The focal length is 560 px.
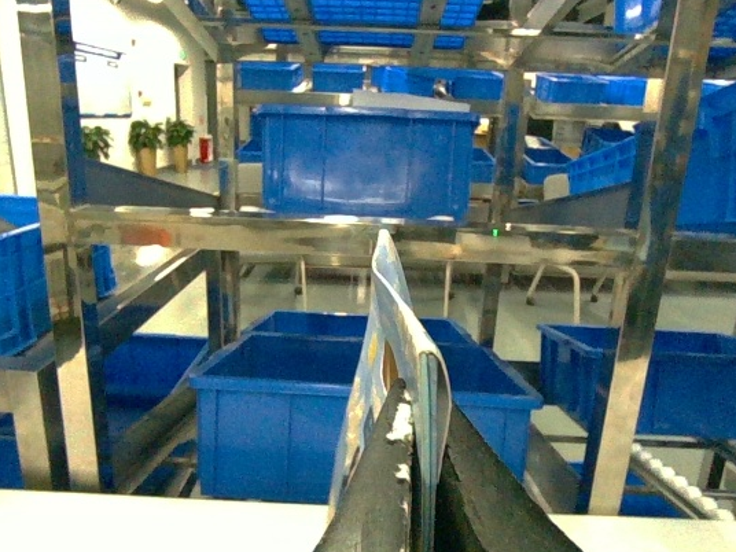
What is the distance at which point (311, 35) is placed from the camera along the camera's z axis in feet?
3.457

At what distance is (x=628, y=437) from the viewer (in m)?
0.650

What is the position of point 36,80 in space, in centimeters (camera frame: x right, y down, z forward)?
(-33.5, -19.9, 55.2)

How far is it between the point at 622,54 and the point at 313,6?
0.640 meters

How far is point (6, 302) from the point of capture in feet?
2.334

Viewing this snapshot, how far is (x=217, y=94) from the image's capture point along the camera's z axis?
1237mm

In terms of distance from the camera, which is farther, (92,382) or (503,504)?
(92,382)

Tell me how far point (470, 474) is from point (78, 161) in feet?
2.128

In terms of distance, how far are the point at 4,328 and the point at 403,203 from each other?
0.582m

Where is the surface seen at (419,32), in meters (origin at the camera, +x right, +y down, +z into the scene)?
(0.093, -0.445, 1.004)

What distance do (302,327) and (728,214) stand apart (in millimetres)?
975

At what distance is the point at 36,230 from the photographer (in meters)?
0.760

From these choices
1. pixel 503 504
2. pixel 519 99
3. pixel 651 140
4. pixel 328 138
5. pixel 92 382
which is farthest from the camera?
pixel 519 99

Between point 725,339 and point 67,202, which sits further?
point 725,339

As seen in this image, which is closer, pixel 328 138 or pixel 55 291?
pixel 55 291

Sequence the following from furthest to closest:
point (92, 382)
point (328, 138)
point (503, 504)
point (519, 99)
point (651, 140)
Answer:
point (519, 99) > point (328, 138) > point (92, 382) > point (651, 140) > point (503, 504)

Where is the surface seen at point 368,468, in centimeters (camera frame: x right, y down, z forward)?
(0.0, 2.5, 7.3)

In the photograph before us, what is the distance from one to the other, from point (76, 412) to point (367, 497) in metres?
0.700

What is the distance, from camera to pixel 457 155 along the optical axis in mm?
858

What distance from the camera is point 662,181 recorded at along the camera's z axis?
556 millimetres

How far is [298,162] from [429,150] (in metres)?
0.204

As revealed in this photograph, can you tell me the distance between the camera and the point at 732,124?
0.614m

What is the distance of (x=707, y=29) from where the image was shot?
515 millimetres
